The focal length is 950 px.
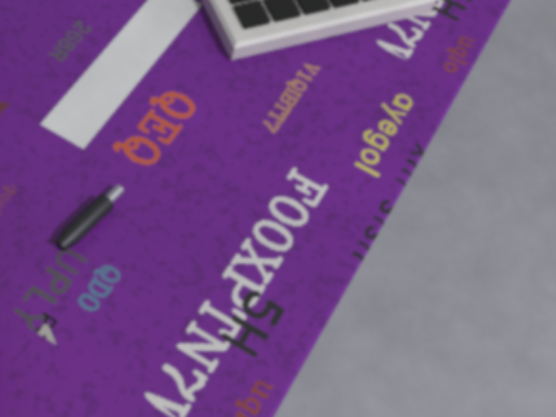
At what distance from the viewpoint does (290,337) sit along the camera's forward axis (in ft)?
1.499

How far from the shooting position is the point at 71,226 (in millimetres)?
453

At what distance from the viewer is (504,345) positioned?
1.389 meters

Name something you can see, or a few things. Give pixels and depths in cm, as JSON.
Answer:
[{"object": "plug", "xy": [88, 219], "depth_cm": 45.7}]

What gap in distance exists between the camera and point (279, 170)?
19.88 inches

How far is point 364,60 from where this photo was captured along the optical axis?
0.555 m
